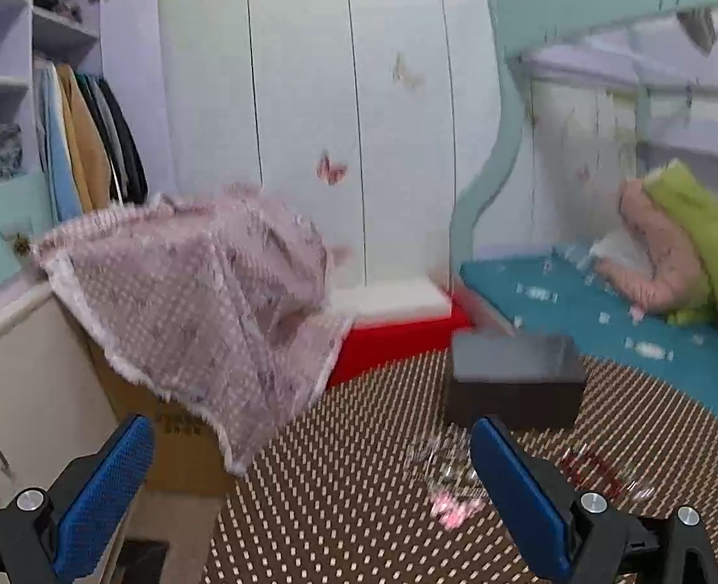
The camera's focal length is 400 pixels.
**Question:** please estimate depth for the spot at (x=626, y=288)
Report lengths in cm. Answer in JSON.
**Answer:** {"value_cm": 127.7}

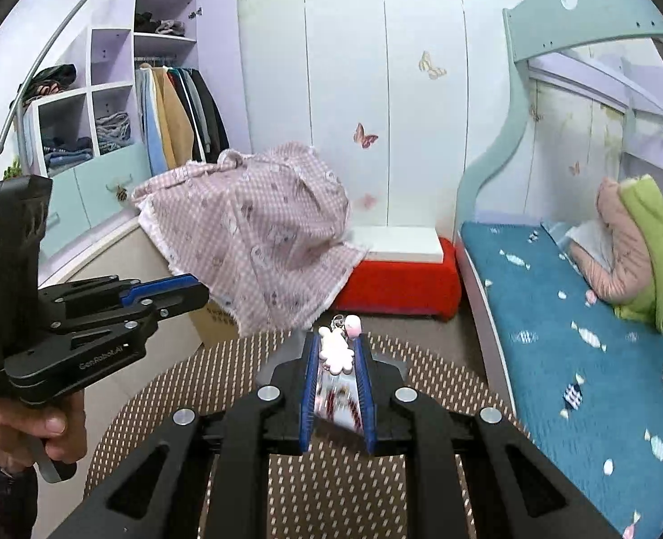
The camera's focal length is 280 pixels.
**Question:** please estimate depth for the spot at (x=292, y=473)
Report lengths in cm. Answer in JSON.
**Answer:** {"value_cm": 23.5}

